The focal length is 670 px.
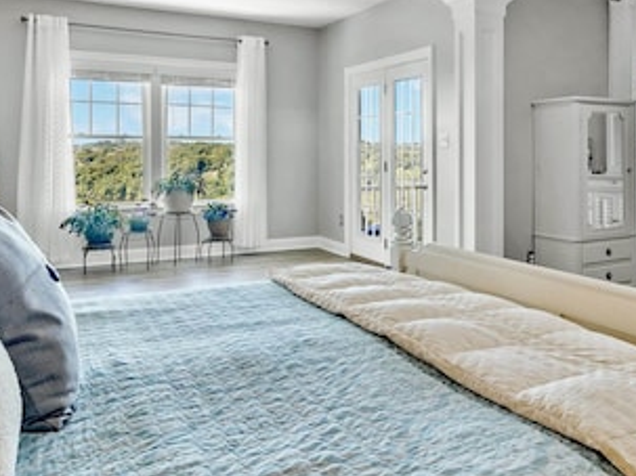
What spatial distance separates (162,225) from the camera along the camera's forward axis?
718 centimetres

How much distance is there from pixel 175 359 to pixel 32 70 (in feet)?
18.2

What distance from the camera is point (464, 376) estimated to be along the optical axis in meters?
1.37

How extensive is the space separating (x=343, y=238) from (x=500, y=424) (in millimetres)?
5962

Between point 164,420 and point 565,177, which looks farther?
point 565,177

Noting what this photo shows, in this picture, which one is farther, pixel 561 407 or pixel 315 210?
pixel 315 210

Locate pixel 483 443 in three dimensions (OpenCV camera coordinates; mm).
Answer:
(277, 338, 1117)

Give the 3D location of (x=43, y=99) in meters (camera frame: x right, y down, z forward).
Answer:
(-2.44, -1.28, 6.45)

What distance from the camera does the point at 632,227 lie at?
4.45 metres

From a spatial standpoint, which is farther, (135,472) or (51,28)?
(51,28)

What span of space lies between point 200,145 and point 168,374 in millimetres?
5891

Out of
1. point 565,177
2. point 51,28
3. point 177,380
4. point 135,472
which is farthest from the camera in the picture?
point 51,28

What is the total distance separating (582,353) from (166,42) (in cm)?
630

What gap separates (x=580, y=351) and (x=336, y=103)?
19.4 feet

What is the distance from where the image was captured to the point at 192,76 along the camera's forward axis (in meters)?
7.11

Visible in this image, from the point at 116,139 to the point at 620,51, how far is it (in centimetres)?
483

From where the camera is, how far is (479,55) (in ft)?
13.9

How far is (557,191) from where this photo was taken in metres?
4.40

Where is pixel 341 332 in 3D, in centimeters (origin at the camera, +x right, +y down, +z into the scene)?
(7, 24, 181)

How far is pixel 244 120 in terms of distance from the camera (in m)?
7.19

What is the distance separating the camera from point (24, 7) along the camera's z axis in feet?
21.0

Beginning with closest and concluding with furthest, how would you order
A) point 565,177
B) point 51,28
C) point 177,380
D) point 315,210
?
1. point 177,380
2. point 565,177
3. point 51,28
4. point 315,210

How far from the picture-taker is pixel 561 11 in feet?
15.0
